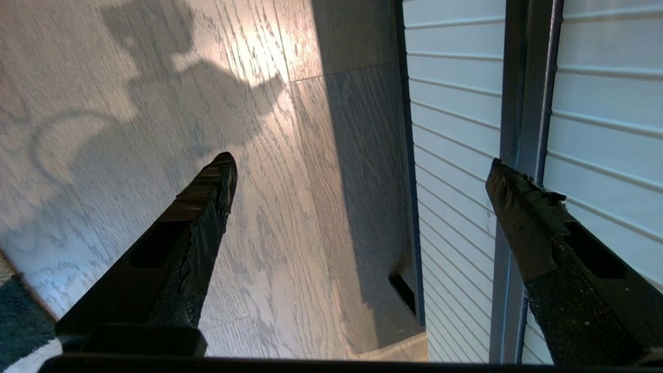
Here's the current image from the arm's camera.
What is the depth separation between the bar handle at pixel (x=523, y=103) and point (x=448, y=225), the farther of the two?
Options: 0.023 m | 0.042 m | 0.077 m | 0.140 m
0.140 m
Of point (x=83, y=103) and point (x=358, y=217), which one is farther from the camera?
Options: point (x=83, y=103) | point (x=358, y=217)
point (x=358, y=217)
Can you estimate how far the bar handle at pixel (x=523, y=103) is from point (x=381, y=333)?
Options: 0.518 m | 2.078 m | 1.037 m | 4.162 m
0.518 m
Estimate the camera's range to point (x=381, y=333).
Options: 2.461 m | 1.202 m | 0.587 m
0.587 m
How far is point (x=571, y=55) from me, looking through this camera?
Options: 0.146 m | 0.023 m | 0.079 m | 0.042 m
0.146 m
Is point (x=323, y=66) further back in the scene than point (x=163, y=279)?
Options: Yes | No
Yes
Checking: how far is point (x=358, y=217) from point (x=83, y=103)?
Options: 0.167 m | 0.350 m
0.350 m
